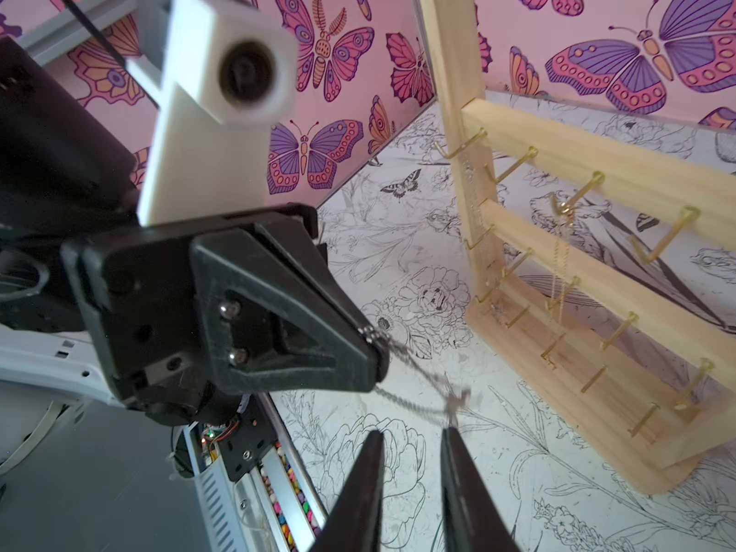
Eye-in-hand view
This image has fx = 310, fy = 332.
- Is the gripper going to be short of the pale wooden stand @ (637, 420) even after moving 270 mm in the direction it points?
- No
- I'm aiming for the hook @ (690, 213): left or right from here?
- Right
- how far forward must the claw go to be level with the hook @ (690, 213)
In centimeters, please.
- Approximately 6.7 cm
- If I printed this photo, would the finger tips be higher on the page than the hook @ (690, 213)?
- No
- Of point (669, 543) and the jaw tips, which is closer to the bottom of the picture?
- Point (669, 543)
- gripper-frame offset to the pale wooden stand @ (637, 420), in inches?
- Right 8.4 in; down 6.3 in; forward 5.6 in
